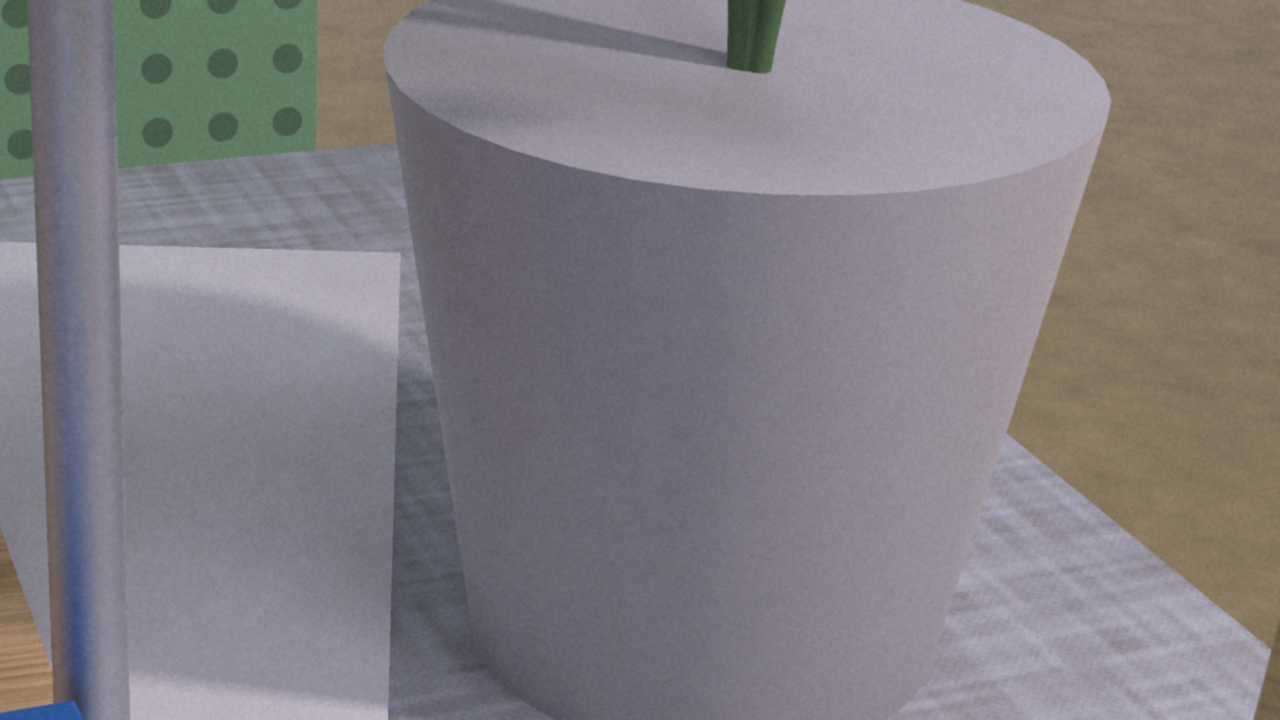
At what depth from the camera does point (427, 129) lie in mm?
397

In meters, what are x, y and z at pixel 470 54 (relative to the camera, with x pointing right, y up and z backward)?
(-0.027, 0.048, -0.421)

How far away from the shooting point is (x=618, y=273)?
384mm

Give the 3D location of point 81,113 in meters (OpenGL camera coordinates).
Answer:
(-0.072, 0.032, -0.347)

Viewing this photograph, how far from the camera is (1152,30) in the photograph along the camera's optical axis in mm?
3706

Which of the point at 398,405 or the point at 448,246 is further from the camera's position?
the point at 398,405

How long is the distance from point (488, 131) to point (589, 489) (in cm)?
5.8

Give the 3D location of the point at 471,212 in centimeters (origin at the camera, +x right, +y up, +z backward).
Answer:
(-2.5, 2.2, -39.5)

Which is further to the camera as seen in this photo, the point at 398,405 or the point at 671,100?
the point at 398,405

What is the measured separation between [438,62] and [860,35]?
0.073 m

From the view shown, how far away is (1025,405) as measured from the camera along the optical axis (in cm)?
255.8

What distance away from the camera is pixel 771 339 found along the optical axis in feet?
1.266

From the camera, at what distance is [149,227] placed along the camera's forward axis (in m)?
0.620

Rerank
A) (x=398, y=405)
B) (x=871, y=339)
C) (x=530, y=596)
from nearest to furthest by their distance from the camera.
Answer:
1. (x=871, y=339)
2. (x=530, y=596)
3. (x=398, y=405)

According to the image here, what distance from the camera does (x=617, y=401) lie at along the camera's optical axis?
15.59 inches

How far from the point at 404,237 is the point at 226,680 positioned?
202mm

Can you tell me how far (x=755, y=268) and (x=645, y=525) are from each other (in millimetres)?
50

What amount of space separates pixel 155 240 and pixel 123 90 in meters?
0.369

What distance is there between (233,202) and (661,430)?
0.266m

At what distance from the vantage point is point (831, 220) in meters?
0.376

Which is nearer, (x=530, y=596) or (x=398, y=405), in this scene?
(x=530, y=596)

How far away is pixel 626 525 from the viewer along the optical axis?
1.339 feet

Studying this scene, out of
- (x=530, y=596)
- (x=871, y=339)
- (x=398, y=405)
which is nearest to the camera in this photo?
(x=871, y=339)
